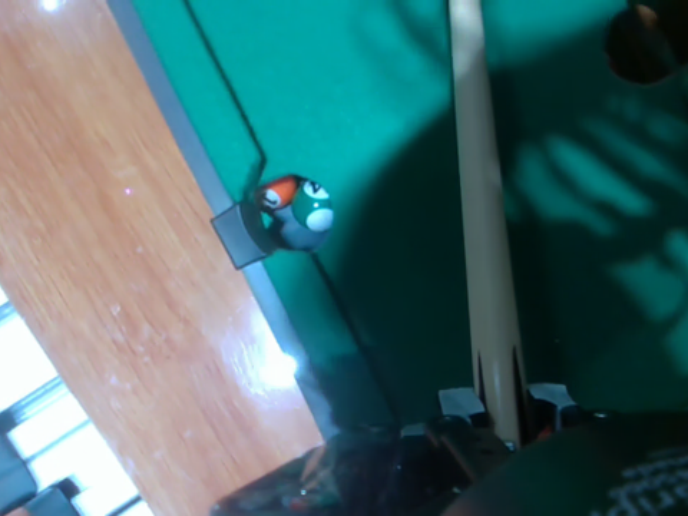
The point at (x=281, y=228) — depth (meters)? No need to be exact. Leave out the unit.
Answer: 0.31
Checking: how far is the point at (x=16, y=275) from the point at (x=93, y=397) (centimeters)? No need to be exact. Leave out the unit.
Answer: 7
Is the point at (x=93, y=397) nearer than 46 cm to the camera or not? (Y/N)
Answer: Y
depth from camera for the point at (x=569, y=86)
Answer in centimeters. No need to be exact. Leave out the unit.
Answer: 28
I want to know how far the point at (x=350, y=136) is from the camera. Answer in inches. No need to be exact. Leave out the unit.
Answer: 11
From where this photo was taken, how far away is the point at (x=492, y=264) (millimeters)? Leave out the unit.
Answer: 185
